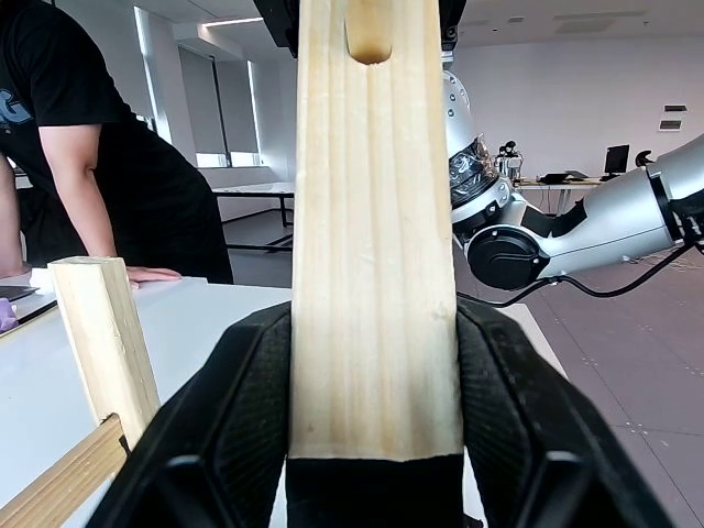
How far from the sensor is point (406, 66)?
9.5 cm

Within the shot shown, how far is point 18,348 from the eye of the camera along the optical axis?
1.796ft

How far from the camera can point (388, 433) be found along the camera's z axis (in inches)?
3.03

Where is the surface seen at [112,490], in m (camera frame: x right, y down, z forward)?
(-0.036, 0.029, 0.048)

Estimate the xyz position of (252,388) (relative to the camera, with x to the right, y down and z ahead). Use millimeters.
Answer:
(-21, 19, 62)

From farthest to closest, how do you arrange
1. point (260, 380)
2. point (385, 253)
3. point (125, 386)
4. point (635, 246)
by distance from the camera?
point (635, 246) > point (125, 386) > point (385, 253) > point (260, 380)

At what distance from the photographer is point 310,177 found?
0.091 meters

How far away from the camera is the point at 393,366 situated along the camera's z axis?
0.080 meters

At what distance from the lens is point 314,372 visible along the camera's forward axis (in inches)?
3.15

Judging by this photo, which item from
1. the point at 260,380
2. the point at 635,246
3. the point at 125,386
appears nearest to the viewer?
the point at 260,380

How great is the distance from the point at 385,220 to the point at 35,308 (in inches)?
36.08

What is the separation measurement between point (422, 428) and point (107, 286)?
0.199 metres

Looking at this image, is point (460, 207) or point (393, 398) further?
point (460, 207)

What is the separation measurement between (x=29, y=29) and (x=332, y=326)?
0.990 meters

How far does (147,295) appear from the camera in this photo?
29.75 inches

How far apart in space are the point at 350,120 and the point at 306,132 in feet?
0.042

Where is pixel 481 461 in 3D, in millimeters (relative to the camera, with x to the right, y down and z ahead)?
(23, 35, 66)

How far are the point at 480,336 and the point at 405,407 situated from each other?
0.081 ft

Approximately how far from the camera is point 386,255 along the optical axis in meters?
0.086

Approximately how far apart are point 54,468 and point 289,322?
185 millimetres

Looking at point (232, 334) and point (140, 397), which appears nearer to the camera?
point (232, 334)

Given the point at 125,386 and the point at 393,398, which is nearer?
the point at 393,398

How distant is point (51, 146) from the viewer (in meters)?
0.706
